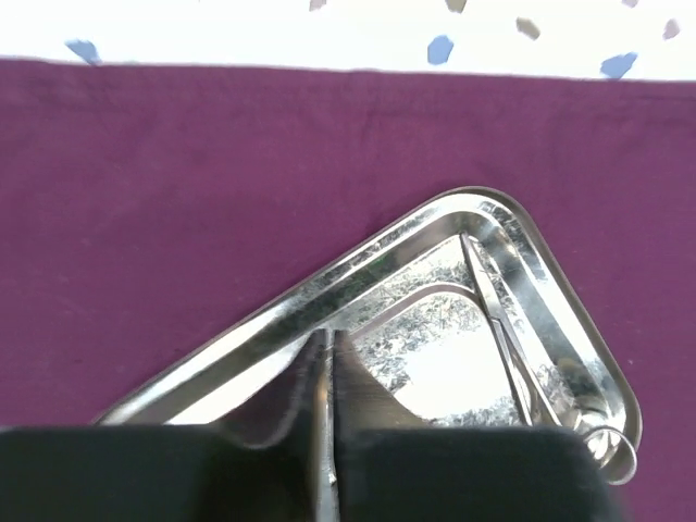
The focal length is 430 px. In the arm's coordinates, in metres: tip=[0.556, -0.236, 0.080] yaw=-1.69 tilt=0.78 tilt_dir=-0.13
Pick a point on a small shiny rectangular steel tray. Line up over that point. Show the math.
Small shiny rectangular steel tray: at (399, 293)
Going straight down, the gripper lands at: (334, 307)
Gap right in the image ≈ 0.031 m
Gap up in the image ≈ 0.008 m
Image right, in the arm's axes = (cos(yaw), sin(yaw)) = (cos(-1.69), sin(-1.69)) = (-0.119, -0.993)
Image up, in the arm's axes = (-sin(yaw), cos(yaw)) = (0.993, -0.119)
Move = gap right × image right + gap up × image up = 0.031 × (-0.119, -0.993) + 0.008 × (0.993, -0.119) = (0.004, -0.032) m
New position = tip + move = (0.556, -0.236) + (0.004, -0.032) = (0.560, -0.268) m
Length of the move = √(0.004² + (-0.032)²) = 0.032 m
Lined up before moving (within 0.02 m)? 0.032 ≥ 0.02, so no
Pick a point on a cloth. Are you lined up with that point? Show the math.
Cloth: at (172, 196)
Going straight down, the gripper lands at: (334, 307)
Gap right in the image ≈ -0.077 m
Gap up in the image ≈ 0.052 m
Image right, in the arm's axes = (cos(yaw), sin(yaw)) = (cos(-1.69), sin(-1.69)) = (-0.119, -0.993)
Image up, in the arm's axes = (-sin(yaw), cos(yaw)) = (0.993, -0.119)
Move = gap right × image right + gap up × image up = -0.077 × (-0.119, -0.993) + 0.052 × (0.993, -0.119) = (0.061, 0.070) m
New position = tip + move = (0.556, -0.236) + (0.061, 0.070) = (0.617, -0.166) m
Length of the move = √(0.061² + 0.070²) = 0.093 m
Lined up (within 0.02 m)? 0.093 ≥ 0.02, so no
